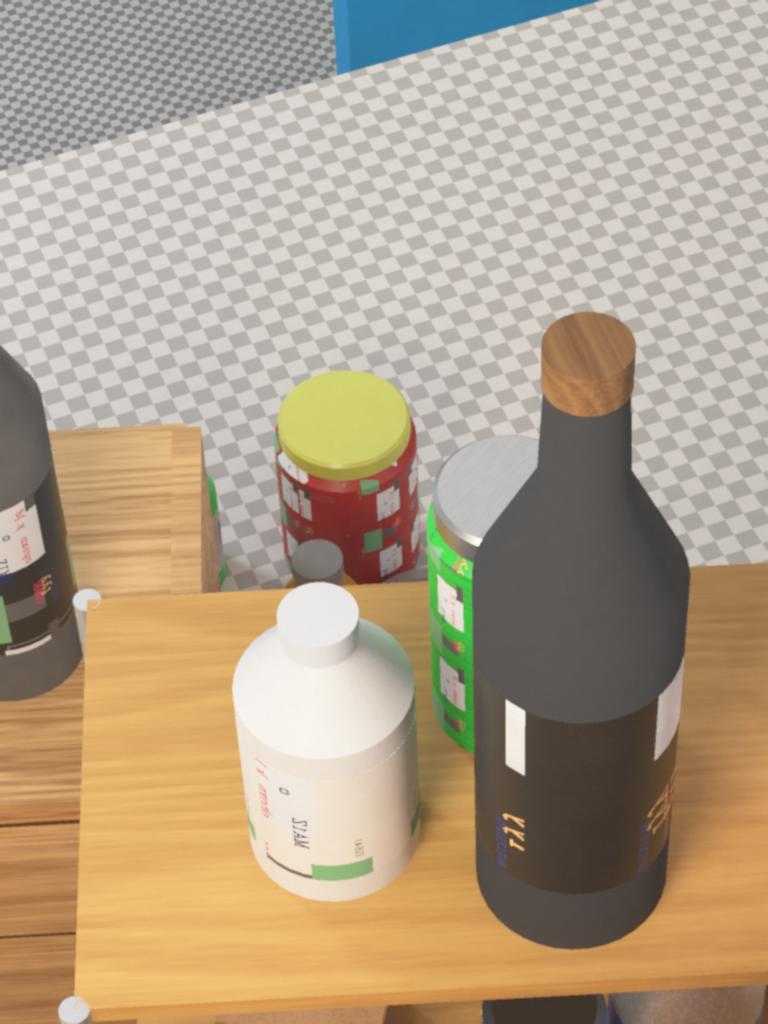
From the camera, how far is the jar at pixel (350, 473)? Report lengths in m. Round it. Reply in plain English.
Somewhere near 1.71 m.
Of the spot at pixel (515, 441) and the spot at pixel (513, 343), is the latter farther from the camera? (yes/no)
Yes
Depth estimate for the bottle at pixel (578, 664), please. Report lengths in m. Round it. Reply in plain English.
The bottle at pixel (578, 664) sits about 0.95 m away.
